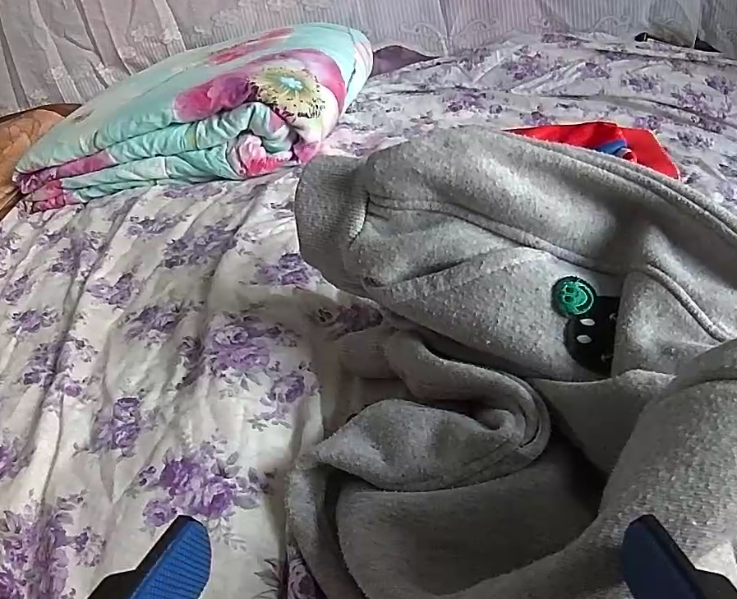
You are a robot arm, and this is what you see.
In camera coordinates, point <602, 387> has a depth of 0.18 m.
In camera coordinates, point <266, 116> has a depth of 0.51 m.
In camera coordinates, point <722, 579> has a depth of 0.07 m.
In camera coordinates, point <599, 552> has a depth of 0.10 m.
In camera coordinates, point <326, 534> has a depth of 0.19 m.
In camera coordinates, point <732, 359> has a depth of 0.12 m.
